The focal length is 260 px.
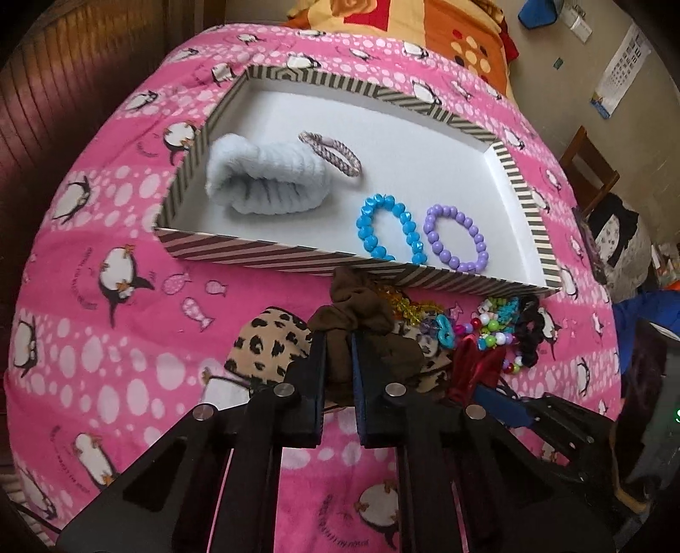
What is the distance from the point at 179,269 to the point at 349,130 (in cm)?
20.3

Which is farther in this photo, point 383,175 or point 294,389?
point 383,175

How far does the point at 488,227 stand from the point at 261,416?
0.260 metres

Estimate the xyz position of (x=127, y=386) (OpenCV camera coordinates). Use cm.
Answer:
(-12.4, 6.4, 10.9)

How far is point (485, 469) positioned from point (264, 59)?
1.455 feet

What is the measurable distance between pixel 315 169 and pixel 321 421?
138 millimetres

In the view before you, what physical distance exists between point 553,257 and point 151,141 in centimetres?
40.3

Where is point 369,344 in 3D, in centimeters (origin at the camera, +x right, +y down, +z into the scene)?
(1.4, 2.8, 10.9)

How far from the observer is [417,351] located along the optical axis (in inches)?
5.13

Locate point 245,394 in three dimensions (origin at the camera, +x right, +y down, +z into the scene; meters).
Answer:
(-0.051, 0.064, 0.129)

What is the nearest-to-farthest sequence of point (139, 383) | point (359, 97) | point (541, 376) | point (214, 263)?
point (139, 383) → point (214, 263) → point (541, 376) → point (359, 97)

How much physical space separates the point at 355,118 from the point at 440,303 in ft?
0.689

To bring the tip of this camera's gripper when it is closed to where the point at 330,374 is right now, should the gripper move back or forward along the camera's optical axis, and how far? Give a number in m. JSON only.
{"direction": "back", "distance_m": 0.024}

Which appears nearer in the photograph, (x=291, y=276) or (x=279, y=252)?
(x=279, y=252)

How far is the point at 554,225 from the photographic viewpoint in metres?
0.299

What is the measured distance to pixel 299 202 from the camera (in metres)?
0.168

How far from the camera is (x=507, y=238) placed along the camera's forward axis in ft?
0.781

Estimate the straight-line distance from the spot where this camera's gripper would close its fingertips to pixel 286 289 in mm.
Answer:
51

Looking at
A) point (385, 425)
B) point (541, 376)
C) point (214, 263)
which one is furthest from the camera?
point (541, 376)

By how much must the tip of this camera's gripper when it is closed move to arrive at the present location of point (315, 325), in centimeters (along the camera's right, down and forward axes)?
(-1.0, -1.2, -0.5)

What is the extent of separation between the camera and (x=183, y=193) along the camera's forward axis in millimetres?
143

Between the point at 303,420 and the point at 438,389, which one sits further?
the point at 438,389

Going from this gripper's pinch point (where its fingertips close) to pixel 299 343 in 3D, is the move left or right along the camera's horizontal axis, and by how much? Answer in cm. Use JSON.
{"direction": "left", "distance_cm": 1.9}

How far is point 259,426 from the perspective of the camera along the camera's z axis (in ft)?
0.203

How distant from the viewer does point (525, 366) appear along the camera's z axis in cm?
18.5

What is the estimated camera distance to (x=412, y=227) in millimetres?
192

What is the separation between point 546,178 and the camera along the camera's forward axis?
1.128ft
